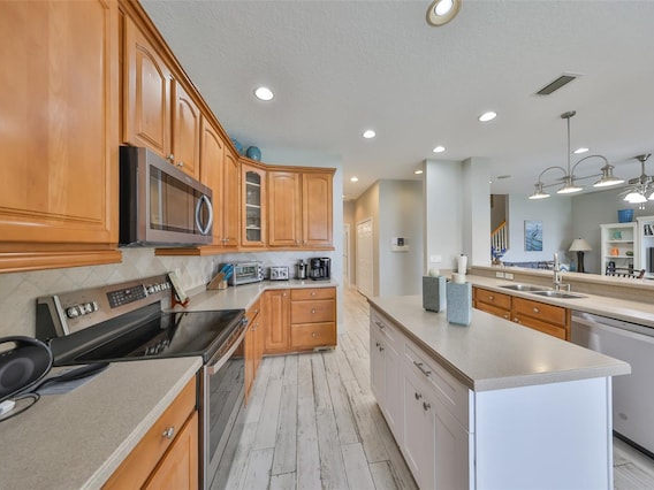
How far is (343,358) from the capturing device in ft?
10.1

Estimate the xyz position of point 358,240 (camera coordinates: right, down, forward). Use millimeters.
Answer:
(941, -117, 7106)

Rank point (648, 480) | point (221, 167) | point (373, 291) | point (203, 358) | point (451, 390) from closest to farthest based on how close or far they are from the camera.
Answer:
point (451, 390) < point (203, 358) < point (648, 480) < point (221, 167) < point (373, 291)

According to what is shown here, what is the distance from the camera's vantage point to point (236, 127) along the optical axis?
2.97 metres

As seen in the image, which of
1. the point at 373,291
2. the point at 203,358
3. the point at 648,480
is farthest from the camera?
the point at 373,291

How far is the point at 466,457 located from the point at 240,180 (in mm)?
3003

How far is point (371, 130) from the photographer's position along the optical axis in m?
2.99

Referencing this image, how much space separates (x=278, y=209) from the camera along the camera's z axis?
335cm

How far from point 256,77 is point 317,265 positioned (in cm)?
223

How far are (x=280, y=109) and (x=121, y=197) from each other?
1946 mm

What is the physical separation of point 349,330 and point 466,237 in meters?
2.44

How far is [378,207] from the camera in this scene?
214 inches

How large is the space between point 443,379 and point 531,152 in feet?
13.9

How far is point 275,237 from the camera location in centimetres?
334

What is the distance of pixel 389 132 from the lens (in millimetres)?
3055

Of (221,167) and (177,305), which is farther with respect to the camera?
(221,167)

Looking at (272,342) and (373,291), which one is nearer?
(272,342)

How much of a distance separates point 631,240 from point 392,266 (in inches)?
216

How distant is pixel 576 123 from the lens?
8.90ft

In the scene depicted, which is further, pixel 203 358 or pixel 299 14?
pixel 299 14

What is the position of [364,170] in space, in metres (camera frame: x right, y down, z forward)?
(0.73, -1.38, 4.68)

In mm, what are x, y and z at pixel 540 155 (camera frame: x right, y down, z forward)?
(3388, -1408, 3811)

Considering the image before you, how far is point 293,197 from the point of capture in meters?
3.39
